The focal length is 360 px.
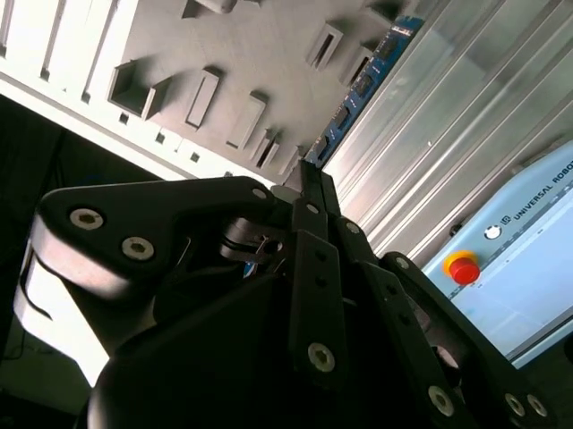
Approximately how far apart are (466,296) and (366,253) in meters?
0.364

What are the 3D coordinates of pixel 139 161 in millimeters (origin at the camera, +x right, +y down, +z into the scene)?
(-157, -54, 380)

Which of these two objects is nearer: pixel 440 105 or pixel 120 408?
pixel 120 408

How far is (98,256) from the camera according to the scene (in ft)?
0.224

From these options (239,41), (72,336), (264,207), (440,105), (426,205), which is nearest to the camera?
(72,336)

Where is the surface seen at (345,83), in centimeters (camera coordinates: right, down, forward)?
(5.2, -11.2, 30.9)

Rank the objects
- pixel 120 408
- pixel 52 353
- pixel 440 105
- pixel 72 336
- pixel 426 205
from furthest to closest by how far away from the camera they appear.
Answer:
pixel 52 353 > pixel 426 205 > pixel 440 105 > pixel 72 336 > pixel 120 408

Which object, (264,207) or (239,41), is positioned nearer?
(264,207)

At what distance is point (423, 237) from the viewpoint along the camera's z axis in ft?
1.376

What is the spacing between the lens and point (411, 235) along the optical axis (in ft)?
1.376

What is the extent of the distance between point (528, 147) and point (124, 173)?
121.1cm

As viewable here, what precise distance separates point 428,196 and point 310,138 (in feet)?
0.490

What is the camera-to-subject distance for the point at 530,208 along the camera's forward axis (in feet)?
1.168

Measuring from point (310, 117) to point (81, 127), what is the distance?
0.769 ft

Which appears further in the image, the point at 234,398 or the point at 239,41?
the point at 239,41

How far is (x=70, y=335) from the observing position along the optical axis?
0.076m

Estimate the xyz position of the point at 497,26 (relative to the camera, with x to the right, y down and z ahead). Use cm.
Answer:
(18.5, -16.2, 30.6)

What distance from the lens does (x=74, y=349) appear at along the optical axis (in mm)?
76

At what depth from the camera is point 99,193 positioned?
8.2cm

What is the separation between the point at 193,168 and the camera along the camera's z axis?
1.260 ft

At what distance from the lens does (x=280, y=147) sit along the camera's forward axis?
14.26 inches

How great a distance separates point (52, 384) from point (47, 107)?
1.988m

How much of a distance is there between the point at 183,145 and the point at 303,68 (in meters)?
0.145
